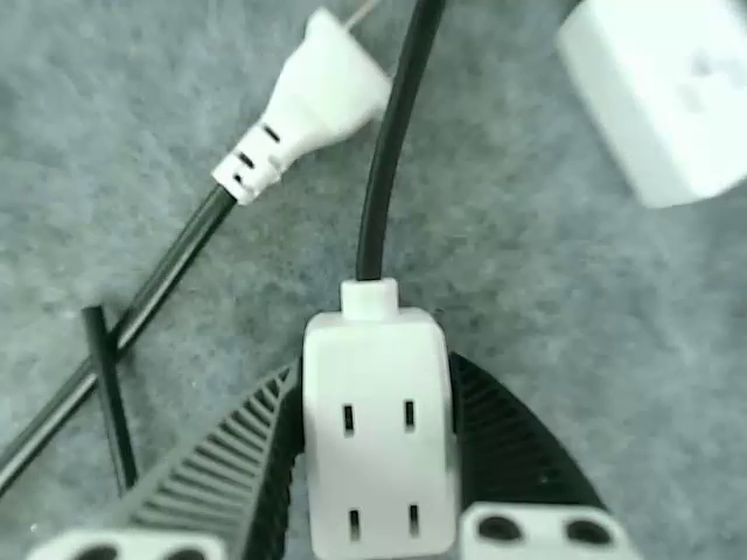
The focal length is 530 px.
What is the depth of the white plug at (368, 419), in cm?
10.2
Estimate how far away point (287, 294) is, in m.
0.118
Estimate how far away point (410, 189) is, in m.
0.121
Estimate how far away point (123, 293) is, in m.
0.112
